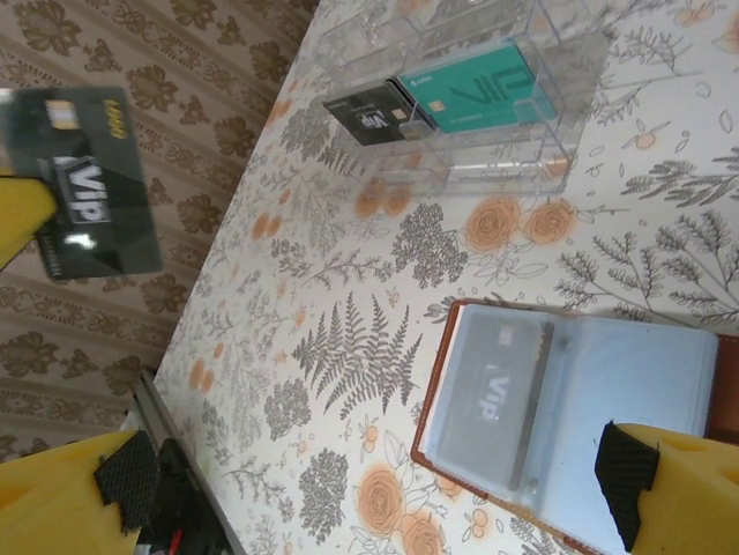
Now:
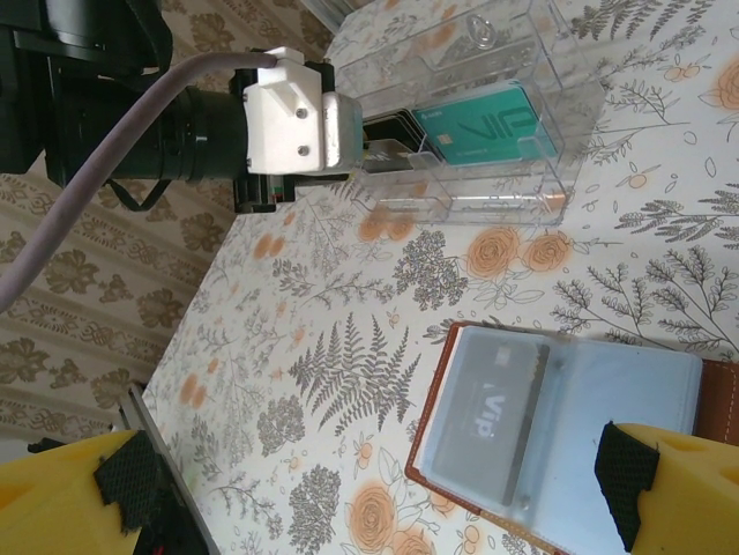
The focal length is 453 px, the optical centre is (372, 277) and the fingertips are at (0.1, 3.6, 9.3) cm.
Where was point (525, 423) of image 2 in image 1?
[531, 405]
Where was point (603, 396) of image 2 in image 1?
[612, 376]
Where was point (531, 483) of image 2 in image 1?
[538, 468]
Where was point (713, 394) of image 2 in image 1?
[729, 372]
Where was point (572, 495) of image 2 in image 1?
[580, 480]
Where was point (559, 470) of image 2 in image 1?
[566, 455]
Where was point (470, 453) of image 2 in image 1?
[475, 437]
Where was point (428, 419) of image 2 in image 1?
[432, 402]
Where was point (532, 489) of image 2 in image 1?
[540, 474]
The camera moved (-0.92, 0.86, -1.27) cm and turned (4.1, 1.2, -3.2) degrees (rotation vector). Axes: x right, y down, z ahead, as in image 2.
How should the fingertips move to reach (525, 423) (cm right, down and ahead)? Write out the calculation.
In image 1: (531, 405)
Lens distortion: small
Without the rotation = (531, 405) rotated by (-4.1, -1.2, 3.2) degrees = (516, 448)
Shift in y = 448 − 423 = 25 px
Pixels from centre = 448 − 277 = 171 px
Depth = (focal length × move down − pixels from centre × move ahead) / shift = (453 × 0.86 − 171 × (-1.27)) / 25 = (389.58 − (-217.17)) / 25 = 606.75 / 25 = 24.3 cm
Right of the camera = (x − centre x) × depth / focal length = (525 − 372) × 24.3 / 453 = 8.2 cm
Down from the camera = (y − centre y) × depth / focal length = (423 − 277) × 24.3 / 453 = 7.8 cm
From the fingertips = (right, down, depth) − fingertips = (8.2, 7.8, 24.3) − (0.1, 3.6, 9.3) = (8.1, 4.2, 15.0) cm
Between the fingers? no
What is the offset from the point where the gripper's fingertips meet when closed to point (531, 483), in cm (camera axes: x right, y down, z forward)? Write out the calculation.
In image 1: (538, 468)
Lens distortion: small
Without the rotation = (538, 468) rotated by (-4.1, -1.2, 3.2) degrees = (521, 515)
Shift in y = 515 − 483 = 32 px
Pixels from centre = 515 − 277 = 238 px
Depth = (focal length × move down − pixels from centre × move ahead) / shift = (453 × 0.86 − 238 × (-1.27)) / 32 = (389.58 − (-302.26)) / 32 = 691.84 / 32 = 21.6 cm
Right of the camera ≈ 7.7 cm
Down from the camera ≈ 10.0 cm
From the fingertips = (right, down, depth) − fingertips = (7.7, 10.0, 21.6) − (0.1, 3.6, 9.3) = (7.6, 6.4, 12.3) cm
Between the fingers? no
